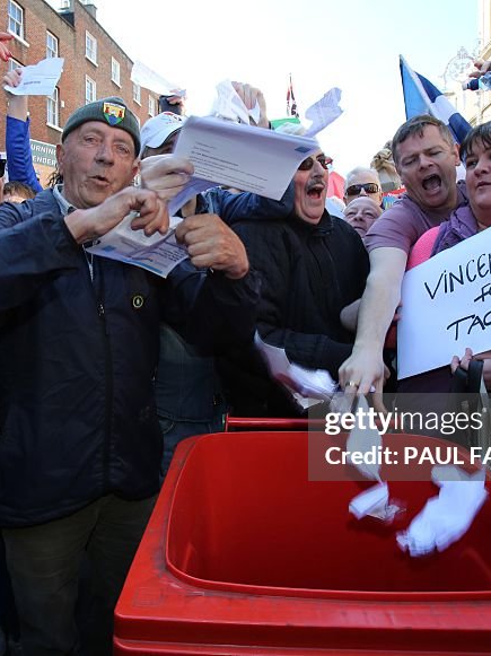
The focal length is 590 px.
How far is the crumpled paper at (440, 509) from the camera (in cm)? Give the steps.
Edge pixels: (460, 467), (413, 557)
Actual span ≈ 24.0 cm
Span in pixels = √((460 − 413)² + (557 − 467)²) = 102 px
Depth = focal length × actual span / span in pixels = 590 × 24.0 / 102 = 138.8 cm
